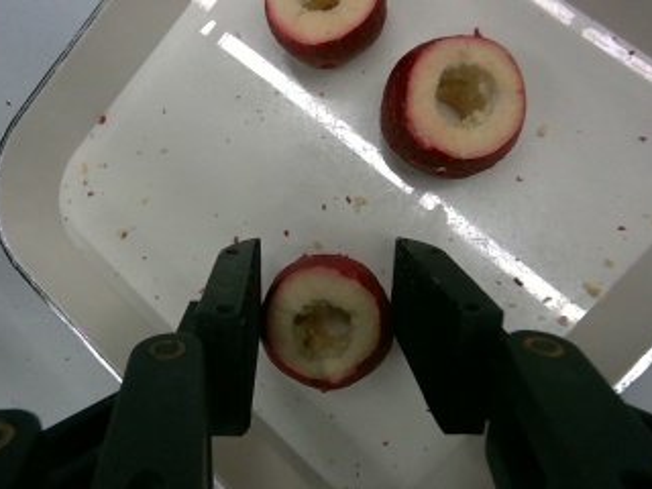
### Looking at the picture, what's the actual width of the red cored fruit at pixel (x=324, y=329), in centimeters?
2.4 cm

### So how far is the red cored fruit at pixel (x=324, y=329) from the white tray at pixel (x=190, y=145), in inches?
2.7 in

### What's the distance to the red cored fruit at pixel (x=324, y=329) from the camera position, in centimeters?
8.9 cm

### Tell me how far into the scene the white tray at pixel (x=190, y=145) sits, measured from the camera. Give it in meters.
0.126 m

